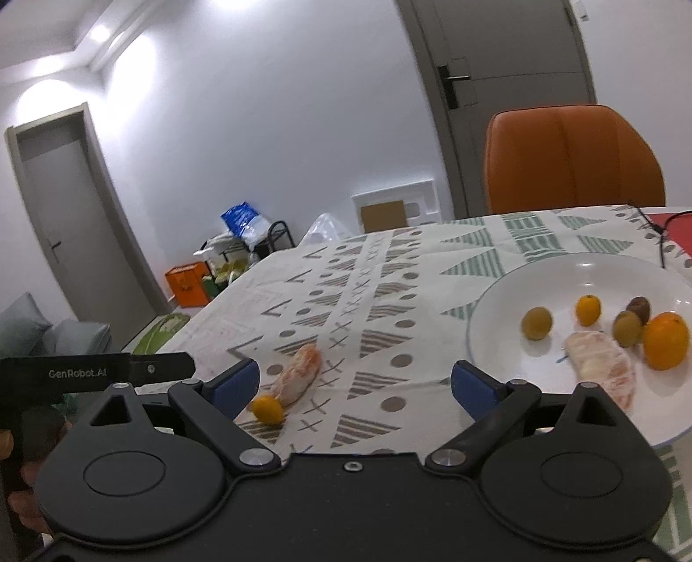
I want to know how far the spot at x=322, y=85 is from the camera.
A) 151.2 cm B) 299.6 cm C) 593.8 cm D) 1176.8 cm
A
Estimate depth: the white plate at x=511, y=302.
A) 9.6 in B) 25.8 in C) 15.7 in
A
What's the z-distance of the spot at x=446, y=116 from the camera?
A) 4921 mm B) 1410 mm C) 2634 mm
B
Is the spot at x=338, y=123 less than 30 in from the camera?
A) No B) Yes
A
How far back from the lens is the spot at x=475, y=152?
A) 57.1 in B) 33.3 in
A
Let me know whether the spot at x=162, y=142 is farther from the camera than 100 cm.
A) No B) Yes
B
